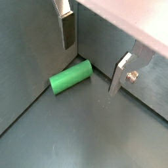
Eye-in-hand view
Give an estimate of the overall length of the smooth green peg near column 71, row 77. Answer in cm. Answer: 10.0
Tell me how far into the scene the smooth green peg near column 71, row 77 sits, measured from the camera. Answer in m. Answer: 0.237
